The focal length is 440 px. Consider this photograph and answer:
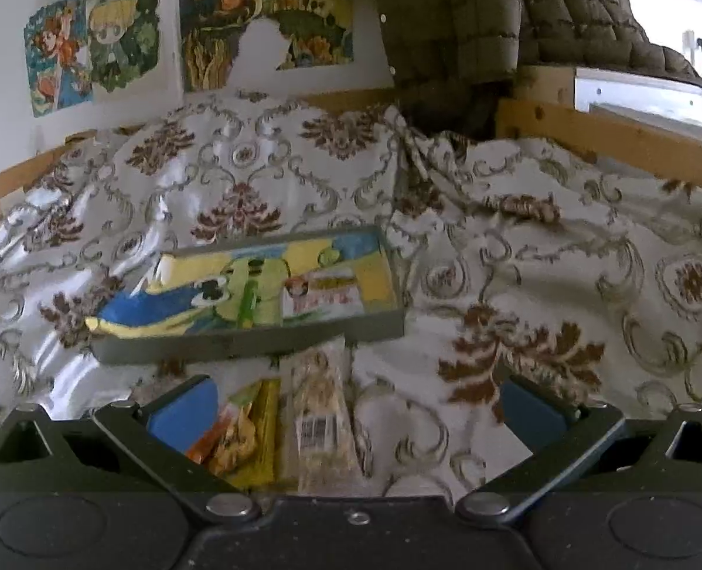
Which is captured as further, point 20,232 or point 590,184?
point 20,232

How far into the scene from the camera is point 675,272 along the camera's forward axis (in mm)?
319

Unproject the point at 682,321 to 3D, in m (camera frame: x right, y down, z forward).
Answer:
(0.286, 0.034, 0.299)

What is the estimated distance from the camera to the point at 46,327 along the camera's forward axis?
0.460 metres

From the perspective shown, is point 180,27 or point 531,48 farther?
point 180,27

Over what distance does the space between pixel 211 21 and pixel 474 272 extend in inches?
44.97

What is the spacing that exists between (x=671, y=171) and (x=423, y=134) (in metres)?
0.652

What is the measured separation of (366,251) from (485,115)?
458 millimetres

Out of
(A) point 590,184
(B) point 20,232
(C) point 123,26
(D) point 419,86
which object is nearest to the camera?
(A) point 590,184

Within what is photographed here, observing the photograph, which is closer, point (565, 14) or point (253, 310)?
point (253, 310)

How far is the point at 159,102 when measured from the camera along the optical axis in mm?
1191

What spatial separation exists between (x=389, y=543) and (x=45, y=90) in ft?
5.271

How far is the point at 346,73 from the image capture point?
1.248 meters

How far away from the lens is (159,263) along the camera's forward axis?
63.1 cm

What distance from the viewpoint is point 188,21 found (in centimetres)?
109.6

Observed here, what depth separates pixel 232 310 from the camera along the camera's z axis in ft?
1.741

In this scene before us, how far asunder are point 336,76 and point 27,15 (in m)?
1.114

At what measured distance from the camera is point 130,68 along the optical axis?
3.691 ft

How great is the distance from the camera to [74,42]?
1.041 metres

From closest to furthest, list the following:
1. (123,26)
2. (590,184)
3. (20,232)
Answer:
(590,184) < (20,232) < (123,26)

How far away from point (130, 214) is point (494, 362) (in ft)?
2.254

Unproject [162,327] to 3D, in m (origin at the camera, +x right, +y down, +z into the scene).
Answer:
(-0.235, 0.053, 0.510)

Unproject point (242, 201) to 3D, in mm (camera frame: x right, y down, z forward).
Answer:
(-203, -154, 791)
